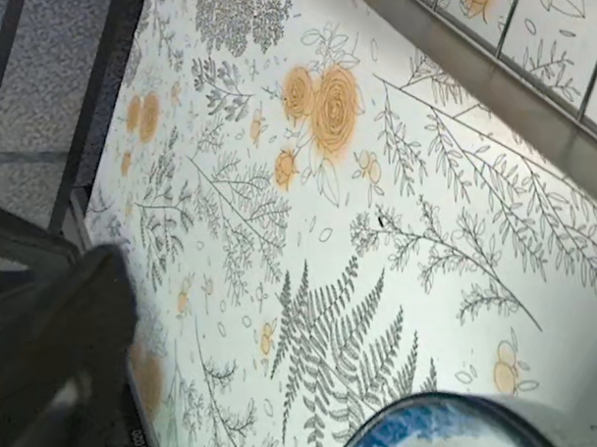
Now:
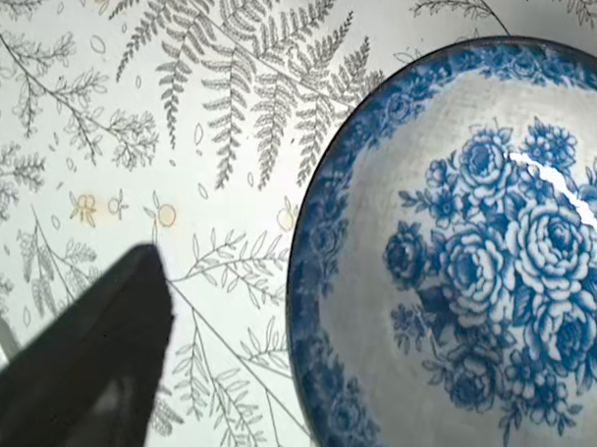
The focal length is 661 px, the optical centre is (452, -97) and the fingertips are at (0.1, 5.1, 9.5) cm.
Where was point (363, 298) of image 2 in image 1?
out of view
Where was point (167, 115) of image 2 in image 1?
out of view
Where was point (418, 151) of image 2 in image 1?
out of view
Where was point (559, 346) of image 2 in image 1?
out of view
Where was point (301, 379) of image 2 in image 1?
out of view
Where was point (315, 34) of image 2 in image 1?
[396, 364]
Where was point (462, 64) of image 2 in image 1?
[392, 435]
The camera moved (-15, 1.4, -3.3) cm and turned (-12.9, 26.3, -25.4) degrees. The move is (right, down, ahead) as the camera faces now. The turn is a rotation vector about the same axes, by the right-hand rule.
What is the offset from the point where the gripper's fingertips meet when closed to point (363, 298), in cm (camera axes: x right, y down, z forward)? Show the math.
In image 1: out of view, so can't triangulate
Depth by eye ≈ 19.7 cm
Right of the camera ≈ -2.7 cm
Down from the camera ≈ 11.0 cm
From the fingertips = (right, down, depth) - fingertips = (-2.7, 11.0, 19.7) - (0.1, 5.1, 9.5) = (-2.8, 5.9, 10.2) cm
Between the fingers? no
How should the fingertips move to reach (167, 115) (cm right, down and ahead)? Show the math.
In image 1: out of view, so can't triangulate
Depth by eye ≈ 29.6 cm
Right of the camera ≈ -12.8 cm
Down from the camera ≈ 8.9 cm
From the fingertips = (right, down, depth) - fingertips = (-12.8, 8.9, 29.6) - (0.1, 5.1, 9.5) = (-12.9, 3.8, 20.1) cm
Between the fingers? no
